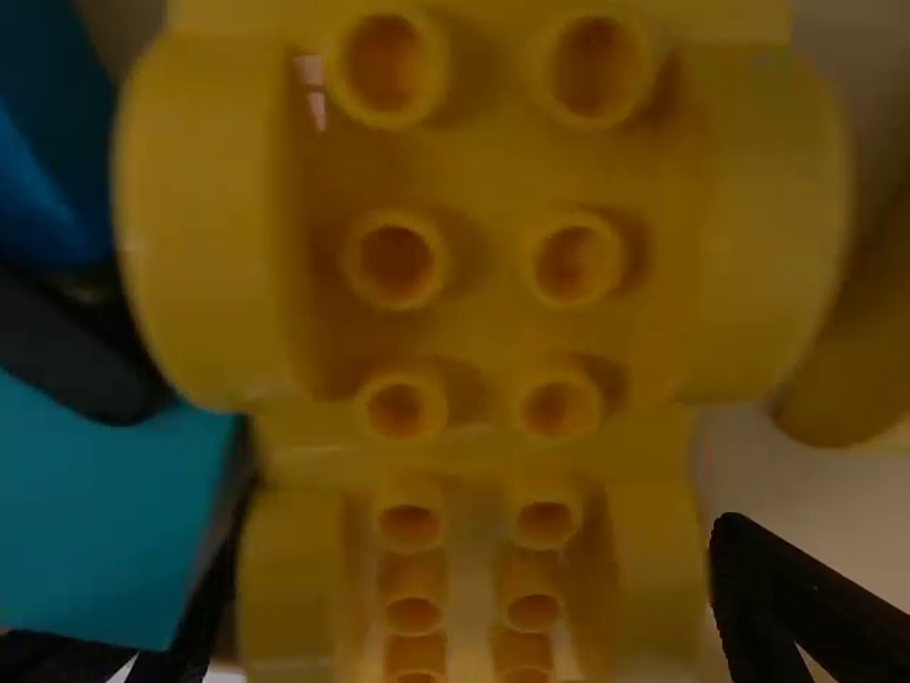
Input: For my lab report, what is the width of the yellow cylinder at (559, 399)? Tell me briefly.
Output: Maybe 11 mm.
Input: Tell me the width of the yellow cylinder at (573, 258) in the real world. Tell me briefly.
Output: Around 11 mm across.
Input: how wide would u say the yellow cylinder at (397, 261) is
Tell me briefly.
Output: Maybe 10 mm.
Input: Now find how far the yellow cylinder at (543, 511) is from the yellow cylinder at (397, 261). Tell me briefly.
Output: It comes to 39 mm.
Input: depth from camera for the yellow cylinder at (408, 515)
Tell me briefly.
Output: Its depth is about 72 mm.
